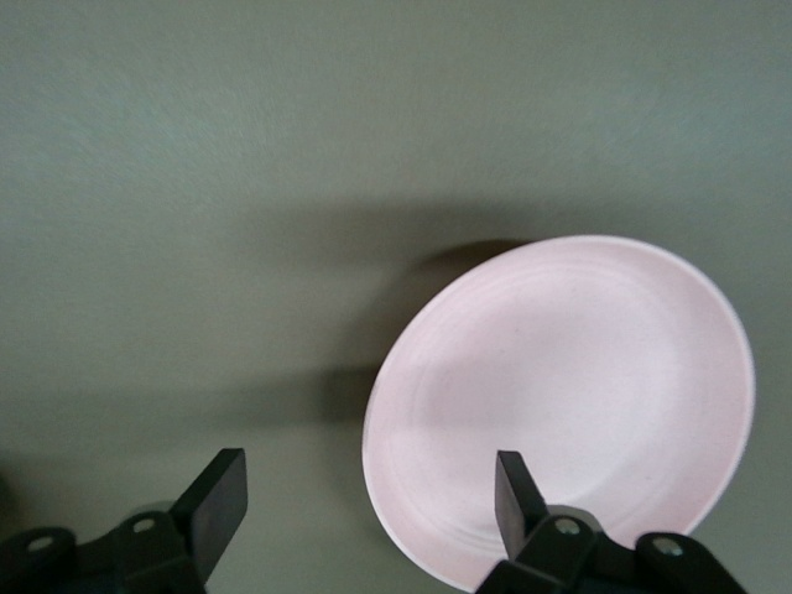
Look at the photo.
Q: Give me the side offset to the pink plate at x=587, y=353, measured from the fingertips.
A: Right by 11 cm.
Q: By how much should the gripper move forward to bring its tips level with the pink plate at x=587, y=353?
A: 9 cm.
Q: How much do I need to move up or down, in my own frame, to center the gripper on the pink plate at x=587, y=353?
A: Up by 3 cm.
